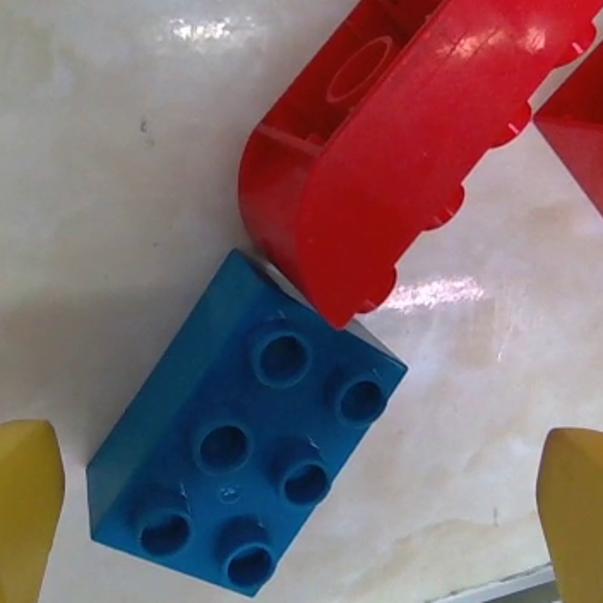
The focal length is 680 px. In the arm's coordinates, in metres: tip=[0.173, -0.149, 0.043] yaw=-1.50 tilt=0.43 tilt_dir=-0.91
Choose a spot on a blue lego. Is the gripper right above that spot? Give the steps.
Blue lego: at (235, 437)
Going straight down, the gripper lands at: (270, 413)
Gap right in the picture ≈ -0.005 m
Gap up in the picture ≈ -0.004 m
Picture right, in the arm's axes = (cos(yaw), sin(yaw)) = (cos(-1.50), sin(-1.50)) = (0.071, -0.997)
Picture up, in the arm's axes = (-sin(yaw), cos(yaw)) = (0.997, 0.071)
Move = gap right · picture right + gap up · picture up = -0.005 · (0.071, -0.997) + (-0.004) · (0.997, 0.071) = (-0.004, 0.005) m
New position = tip + move = (0.173, -0.149) + (-0.004, 0.005) = (0.169, -0.144) m
Length of the move = √((-0.004)² + 0.005²) = 0.006 m
Lined up (within 0.02 m)? 0.006 < 0.02, so yes
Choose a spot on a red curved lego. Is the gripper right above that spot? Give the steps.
Red curved lego: at (358, 160)
Going straight down, the gripper lands at: (270, 413)
Gap right in the picture ≈ 0.008 m
Gap up in the picture ≈ 0.042 m
Picture right, in the arm's axes = (cos(yaw), sin(yaw)) = (cos(-1.50), sin(-1.50)) = (0.071, -0.997)
Picture up, in the arm's axes = (-sin(yaw), cos(yaw)) = (0.997, 0.071)
Move = gap right · picture right + gap up · picture up = 0.008 · (0.071, -0.997) + 0.042 · (0.997, 0.071) = (0.042, -0.005) m
New position = tip + move = (0.173, -0.149) + (0.042, -0.005) = (0.215, -0.154) m
Length of the move = √(0.042² + (-0.005)²) = 0.042 m
Lined up (within 0.02 m)? 0.042 ≥ 0.02, so no
